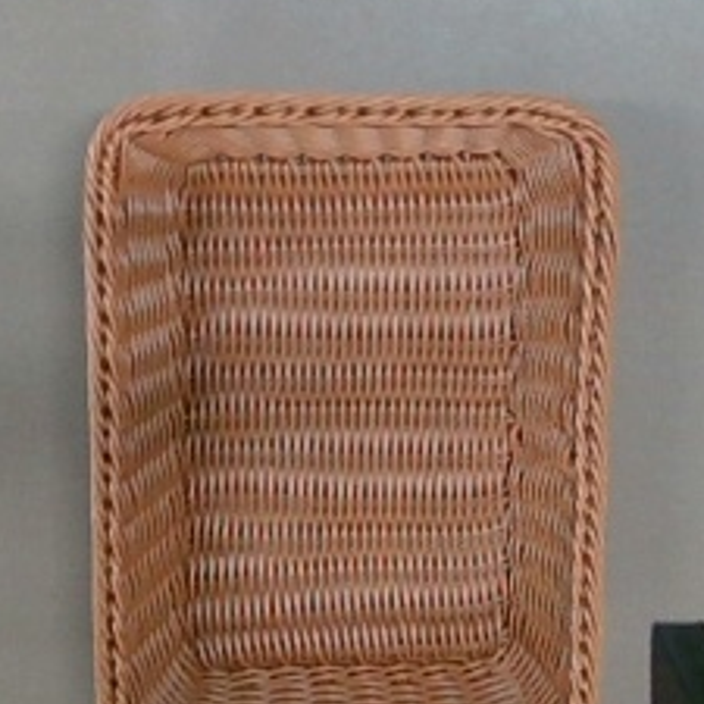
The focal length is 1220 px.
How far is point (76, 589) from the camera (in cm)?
63.4
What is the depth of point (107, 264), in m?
0.56
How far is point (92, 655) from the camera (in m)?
0.64
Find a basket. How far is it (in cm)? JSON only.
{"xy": [352, 295], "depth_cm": 61.5}
